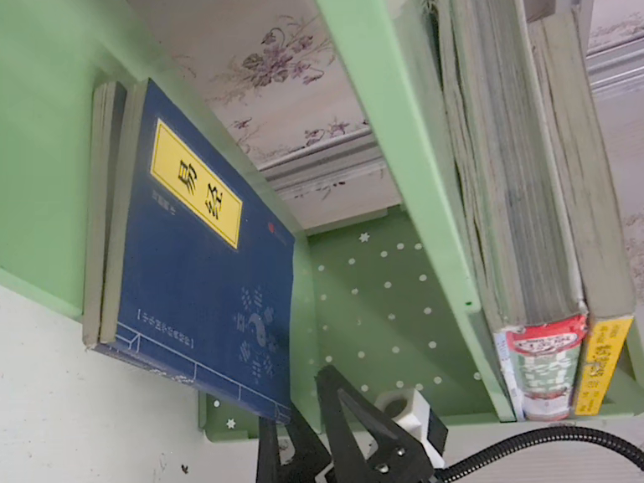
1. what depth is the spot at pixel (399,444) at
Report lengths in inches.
15 inches.
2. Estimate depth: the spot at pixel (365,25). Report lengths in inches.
5 inches.
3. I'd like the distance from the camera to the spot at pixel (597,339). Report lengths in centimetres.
29 centimetres.
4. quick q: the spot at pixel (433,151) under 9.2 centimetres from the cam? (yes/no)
No.
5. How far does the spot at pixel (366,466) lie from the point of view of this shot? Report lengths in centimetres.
35 centimetres.
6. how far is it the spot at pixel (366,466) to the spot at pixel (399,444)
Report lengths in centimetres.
4 centimetres.
